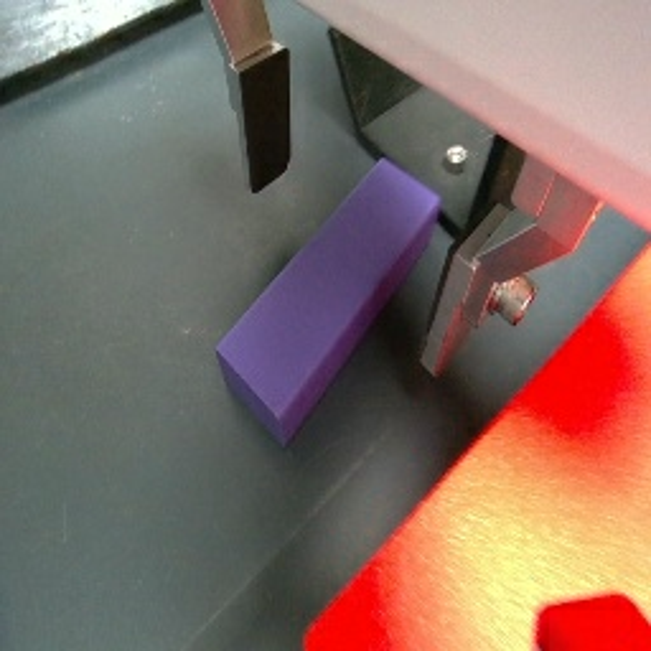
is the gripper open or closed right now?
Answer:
it's open, with its fingers spread apart.
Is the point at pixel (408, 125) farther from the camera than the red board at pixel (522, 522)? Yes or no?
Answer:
yes
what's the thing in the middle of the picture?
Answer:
a purple rectangular block
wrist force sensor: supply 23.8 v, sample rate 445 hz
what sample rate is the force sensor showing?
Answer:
445 hz
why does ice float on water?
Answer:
ice is less dense than liquid water because its molecules spread out into an open crystal structure when it freezes.
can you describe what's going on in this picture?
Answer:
a purple rectangular block is lying on a dark gray surface between two metal gripper fingers. a bright red, shiny panel fills the lower right corner, and a pale gray part hangs over the upper right. there's also a dark piece with a small screw in it behind the block.
